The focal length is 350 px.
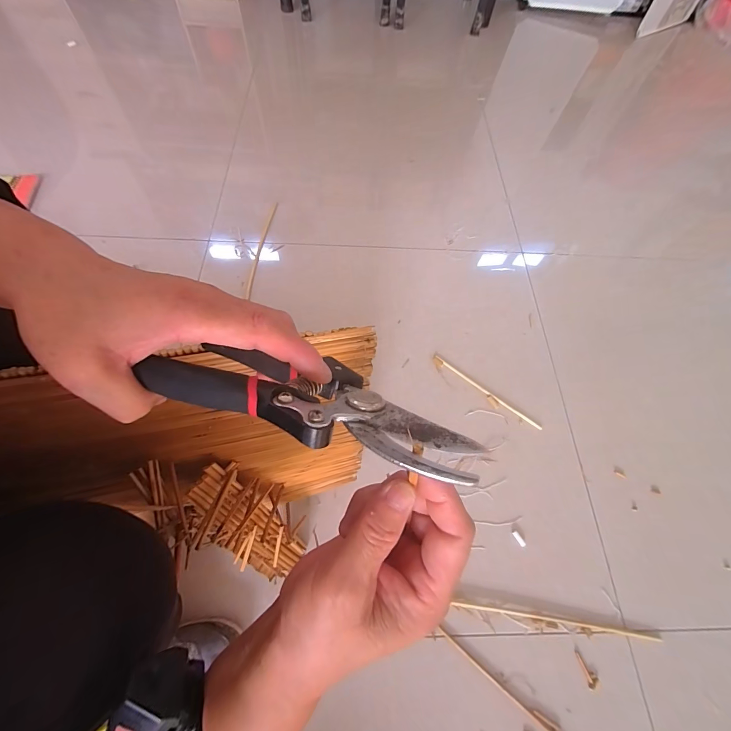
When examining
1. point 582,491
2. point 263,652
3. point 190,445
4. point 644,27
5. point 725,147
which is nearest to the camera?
point 263,652

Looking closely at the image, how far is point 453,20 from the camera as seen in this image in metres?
1.576

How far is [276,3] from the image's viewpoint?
149.7cm

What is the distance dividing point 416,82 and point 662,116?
4.281 ft

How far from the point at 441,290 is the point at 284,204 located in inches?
81.49

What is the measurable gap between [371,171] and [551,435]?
1936mm

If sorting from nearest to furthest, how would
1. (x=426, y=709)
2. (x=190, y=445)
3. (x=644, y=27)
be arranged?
(x=190, y=445) < (x=426, y=709) < (x=644, y=27)

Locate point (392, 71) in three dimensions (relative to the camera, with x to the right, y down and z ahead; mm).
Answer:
(129, -1431, 1683)

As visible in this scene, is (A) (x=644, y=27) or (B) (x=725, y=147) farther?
(B) (x=725, y=147)

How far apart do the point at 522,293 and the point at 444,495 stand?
0.765 m

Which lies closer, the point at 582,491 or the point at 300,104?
the point at 582,491

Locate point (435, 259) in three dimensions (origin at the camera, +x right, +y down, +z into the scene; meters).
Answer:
(0.176, -0.267, 0.867)

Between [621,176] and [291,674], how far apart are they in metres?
2.868

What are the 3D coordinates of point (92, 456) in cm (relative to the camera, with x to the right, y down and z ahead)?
(-27.8, 9.2, 35.1)

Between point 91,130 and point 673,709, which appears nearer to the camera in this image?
point 673,709

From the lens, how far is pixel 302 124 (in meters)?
1.972

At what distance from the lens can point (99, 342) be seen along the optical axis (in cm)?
15.7

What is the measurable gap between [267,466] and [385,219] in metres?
2.336

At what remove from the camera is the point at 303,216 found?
2.606 metres

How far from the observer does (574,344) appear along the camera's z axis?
779 mm

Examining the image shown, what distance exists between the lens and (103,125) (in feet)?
6.473

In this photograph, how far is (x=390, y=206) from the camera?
2.298 m

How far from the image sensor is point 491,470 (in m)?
0.644
